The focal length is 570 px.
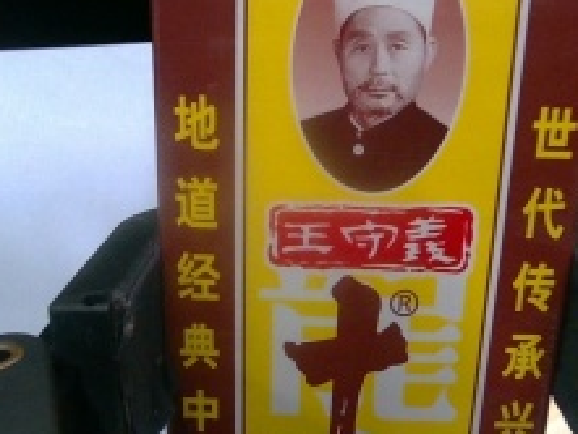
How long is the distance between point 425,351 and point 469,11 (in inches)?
1.64

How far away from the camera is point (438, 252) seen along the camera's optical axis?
0.07 m

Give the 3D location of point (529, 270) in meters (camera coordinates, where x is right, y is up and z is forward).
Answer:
(0.030, -0.007, 0.070)

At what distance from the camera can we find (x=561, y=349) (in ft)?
0.25

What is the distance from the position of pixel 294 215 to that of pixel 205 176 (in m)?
0.01

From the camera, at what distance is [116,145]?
435 mm

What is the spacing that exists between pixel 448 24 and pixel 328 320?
38 millimetres

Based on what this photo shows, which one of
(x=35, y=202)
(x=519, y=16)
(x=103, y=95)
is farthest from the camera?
(x=103, y=95)

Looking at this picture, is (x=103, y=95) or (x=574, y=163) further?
(x=103, y=95)

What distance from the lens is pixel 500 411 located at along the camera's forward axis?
0.07 meters

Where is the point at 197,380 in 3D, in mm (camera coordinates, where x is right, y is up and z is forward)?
(-12, -22, 75)

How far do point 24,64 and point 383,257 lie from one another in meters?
0.53

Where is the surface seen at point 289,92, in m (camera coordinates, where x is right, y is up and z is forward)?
(0.000, 0.015, 0.067)

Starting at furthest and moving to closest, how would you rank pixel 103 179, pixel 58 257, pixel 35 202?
pixel 103 179 → pixel 35 202 → pixel 58 257

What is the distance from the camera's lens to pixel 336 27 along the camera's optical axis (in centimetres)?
6.5

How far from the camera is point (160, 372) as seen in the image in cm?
7.4

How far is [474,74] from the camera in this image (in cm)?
6.5

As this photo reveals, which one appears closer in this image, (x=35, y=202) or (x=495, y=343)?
(x=495, y=343)

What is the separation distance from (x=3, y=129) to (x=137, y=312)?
41.7 cm

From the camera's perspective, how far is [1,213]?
352mm

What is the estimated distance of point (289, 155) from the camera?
69 millimetres
